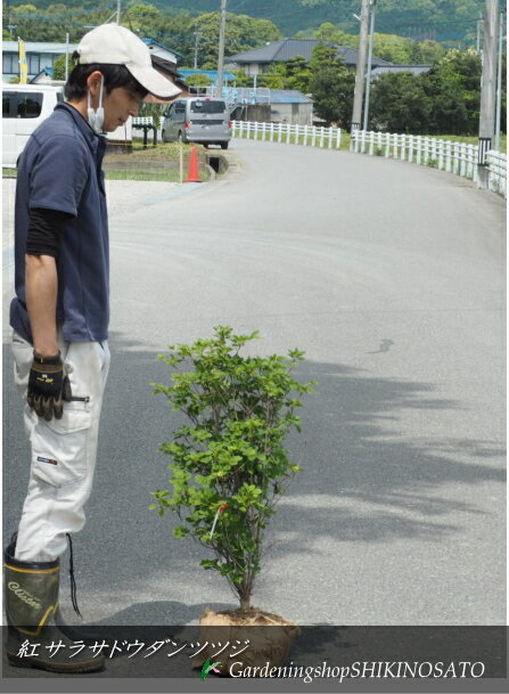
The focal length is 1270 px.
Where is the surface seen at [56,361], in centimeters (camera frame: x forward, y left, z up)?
(384, 60, -4)

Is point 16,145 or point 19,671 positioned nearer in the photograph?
point 19,671

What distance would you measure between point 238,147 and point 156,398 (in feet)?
133

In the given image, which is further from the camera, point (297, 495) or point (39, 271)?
point (297, 495)

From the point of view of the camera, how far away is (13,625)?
4070mm

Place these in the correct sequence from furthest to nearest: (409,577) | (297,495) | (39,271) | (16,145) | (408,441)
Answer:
1. (16,145)
2. (408,441)
3. (297,495)
4. (409,577)
5. (39,271)

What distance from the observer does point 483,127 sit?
95.7 feet

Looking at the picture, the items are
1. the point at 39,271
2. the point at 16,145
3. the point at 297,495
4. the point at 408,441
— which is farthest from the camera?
the point at 16,145

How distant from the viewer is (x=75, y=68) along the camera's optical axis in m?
3.99

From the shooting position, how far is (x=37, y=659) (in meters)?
4.02

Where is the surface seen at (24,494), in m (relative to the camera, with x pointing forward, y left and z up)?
(5.97, 1.08, -0.69)

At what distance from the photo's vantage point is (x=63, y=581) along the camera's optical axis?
490 cm

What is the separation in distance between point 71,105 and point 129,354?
235 inches

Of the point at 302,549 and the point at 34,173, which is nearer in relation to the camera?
the point at 34,173

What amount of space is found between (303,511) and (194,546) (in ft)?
2.44

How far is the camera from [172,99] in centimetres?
415

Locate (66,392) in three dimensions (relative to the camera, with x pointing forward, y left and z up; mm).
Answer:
(3898, 579, -140)

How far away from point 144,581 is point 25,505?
102 centimetres

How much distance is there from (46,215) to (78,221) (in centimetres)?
17

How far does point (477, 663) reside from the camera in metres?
4.21

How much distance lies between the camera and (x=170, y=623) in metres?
4.48

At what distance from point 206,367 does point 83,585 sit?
1178 mm

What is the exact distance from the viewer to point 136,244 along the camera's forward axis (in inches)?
686
